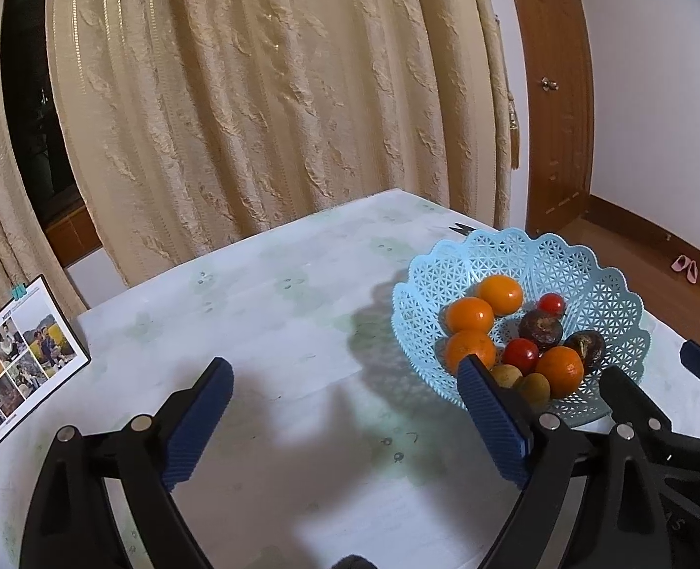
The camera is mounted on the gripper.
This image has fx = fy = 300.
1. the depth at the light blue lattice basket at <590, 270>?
About 8.6 in
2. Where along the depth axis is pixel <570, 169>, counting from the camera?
About 55.6 in
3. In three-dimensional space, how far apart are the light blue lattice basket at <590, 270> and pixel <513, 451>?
About 9.6 in
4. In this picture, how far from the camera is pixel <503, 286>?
About 9.5 in
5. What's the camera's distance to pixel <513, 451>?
About 2.5 in
